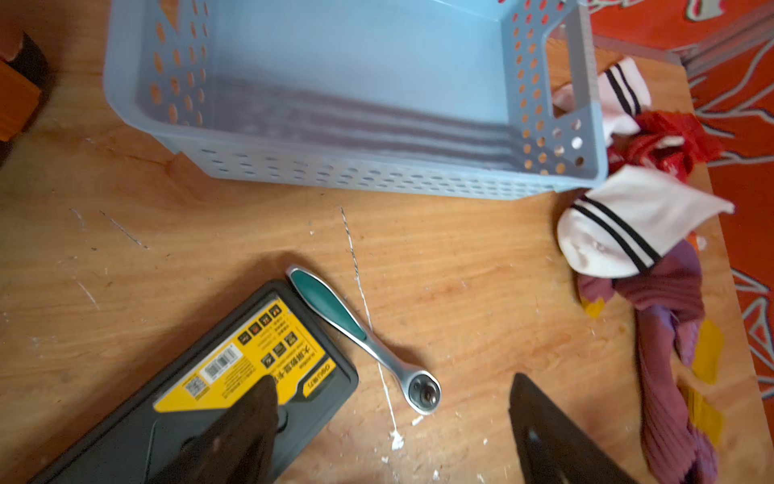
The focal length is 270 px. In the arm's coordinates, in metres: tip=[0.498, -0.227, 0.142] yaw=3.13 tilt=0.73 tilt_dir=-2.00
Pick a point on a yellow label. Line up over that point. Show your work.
Yellow label: at (329, 365)
Going straight down, the gripper lands at: (337, 335)
Offset right in the picture ≈ -0.009 m
Offset up in the picture ≈ -0.013 m
Picture right, in the arm's axes = (cos(yaw), sin(yaw)) = (cos(3.13), sin(3.13)) = (-1.000, 0.012)
Picture up, in the arm's axes = (-sin(yaw), cos(yaw)) = (-0.012, -1.000)
Move = offset right × picture right + offset up × picture up = -0.009 × (-1.000, 0.012) + (-0.013) × (-0.012, -1.000) = (0.009, 0.013) m
Target = tip + move = (0.498, -0.227) + (0.009, 0.013) = (0.507, -0.214) m
Distance to move = √(0.009² + 0.013²) = 0.016 m
Lined up to begin with (within 0.02 m)? 0.016 < 0.02, so yes
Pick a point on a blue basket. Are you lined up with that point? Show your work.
Blue basket: at (375, 94)
Going straight down, the gripper lands at: (337, 335)
Offset right in the picture ≈ 0.024 m
Offset up in the picture ≈ 0.187 m
Picture right, in the arm's axes = (cos(yaw), sin(yaw)) = (cos(3.13), sin(3.13)) = (-1.000, 0.012)
Picture up, in the arm's axes = (-sin(yaw), cos(yaw)) = (-0.012, -1.000)
Move = offset right × picture right + offset up × picture up = 0.024 × (-1.000, 0.012) + 0.187 × (-0.012, -1.000) = (-0.026, -0.187) m
Target = tip + move = (0.498, -0.227) + (-0.026, -0.187) = (0.472, -0.414) m
Distance to move = √((-0.026)² + (-0.187)²) = 0.189 m
Lined up (within 0.02 m)? 0.189 ≥ 0.02, so no
